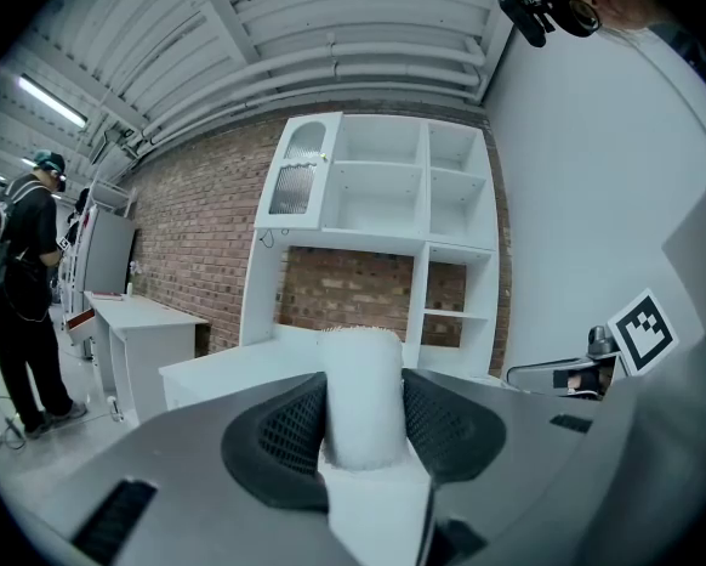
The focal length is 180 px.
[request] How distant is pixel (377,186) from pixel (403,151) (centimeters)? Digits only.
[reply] 32.8
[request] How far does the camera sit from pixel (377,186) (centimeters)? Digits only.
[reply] 83.9
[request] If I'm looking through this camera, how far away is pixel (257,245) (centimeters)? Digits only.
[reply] 72.9
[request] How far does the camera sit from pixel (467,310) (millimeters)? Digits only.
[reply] 757
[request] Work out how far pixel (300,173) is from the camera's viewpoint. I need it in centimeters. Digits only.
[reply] 70.9
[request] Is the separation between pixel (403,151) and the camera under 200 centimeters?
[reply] yes
